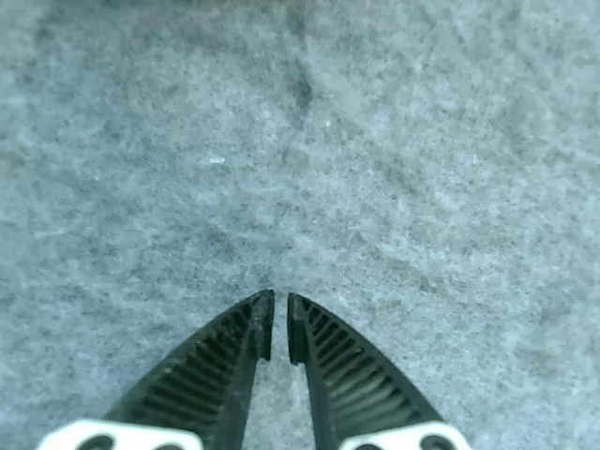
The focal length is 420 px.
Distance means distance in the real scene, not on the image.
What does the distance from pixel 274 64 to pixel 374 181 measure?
0.051 meters

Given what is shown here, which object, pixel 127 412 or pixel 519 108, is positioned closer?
pixel 127 412

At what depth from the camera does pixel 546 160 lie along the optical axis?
14.5 cm

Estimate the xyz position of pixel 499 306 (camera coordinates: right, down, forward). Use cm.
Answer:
(6.1, 2.6, 13.9)

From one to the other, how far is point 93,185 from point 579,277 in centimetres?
16.0

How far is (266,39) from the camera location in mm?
141

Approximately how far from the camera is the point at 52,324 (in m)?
0.124

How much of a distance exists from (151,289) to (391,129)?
0.300 feet

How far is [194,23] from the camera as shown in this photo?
13.9 cm

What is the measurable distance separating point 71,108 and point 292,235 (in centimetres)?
7.9

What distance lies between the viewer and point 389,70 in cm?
14.3

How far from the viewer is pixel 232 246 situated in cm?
13.2

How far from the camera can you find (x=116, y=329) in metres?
0.126

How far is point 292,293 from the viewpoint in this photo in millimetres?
130

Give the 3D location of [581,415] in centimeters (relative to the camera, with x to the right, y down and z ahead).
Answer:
(8.8, 6.2, 13.7)

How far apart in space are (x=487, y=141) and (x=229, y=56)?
9.0 centimetres

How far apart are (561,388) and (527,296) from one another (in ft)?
0.103

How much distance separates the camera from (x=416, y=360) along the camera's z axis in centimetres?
13.4

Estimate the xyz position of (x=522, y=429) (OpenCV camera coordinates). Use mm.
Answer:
(68, 65, 135)

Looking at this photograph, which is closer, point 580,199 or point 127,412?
point 127,412
